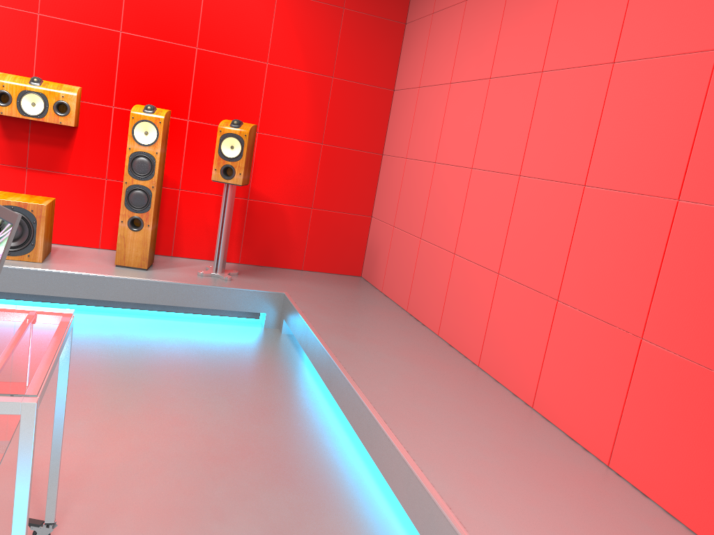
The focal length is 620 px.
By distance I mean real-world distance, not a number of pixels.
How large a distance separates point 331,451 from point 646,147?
171cm

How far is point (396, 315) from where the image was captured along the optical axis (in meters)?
4.01

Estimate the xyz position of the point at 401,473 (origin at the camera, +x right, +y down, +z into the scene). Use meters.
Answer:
(0.15, 0.70, 2.09)

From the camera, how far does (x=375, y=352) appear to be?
10.4ft

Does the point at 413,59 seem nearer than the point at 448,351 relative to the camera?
No

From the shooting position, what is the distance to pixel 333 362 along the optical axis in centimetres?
293

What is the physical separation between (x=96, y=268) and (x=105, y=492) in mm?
2130

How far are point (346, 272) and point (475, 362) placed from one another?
6.44 ft

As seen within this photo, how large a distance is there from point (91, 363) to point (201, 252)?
1.72 meters

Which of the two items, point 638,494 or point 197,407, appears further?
point 197,407

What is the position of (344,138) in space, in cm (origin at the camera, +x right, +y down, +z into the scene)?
(-10, -99, 478)

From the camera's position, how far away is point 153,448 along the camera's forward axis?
2348 millimetres

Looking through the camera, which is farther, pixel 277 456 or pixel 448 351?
pixel 448 351

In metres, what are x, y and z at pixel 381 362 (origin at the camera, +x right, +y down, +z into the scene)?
(0.12, 0.47, 3.02)

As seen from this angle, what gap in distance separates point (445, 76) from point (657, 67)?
6.02 ft

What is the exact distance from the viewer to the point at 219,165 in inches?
159

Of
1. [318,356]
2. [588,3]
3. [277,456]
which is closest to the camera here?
[277,456]

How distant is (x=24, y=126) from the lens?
4112 millimetres

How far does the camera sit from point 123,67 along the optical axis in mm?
4211

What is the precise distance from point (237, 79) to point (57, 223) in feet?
5.31

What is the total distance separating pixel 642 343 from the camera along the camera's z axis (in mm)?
2198

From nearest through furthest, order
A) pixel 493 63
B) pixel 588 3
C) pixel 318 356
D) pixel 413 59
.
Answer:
pixel 588 3
pixel 318 356
pixel 493 63
pixel 413 59

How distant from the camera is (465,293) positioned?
3.43 meters
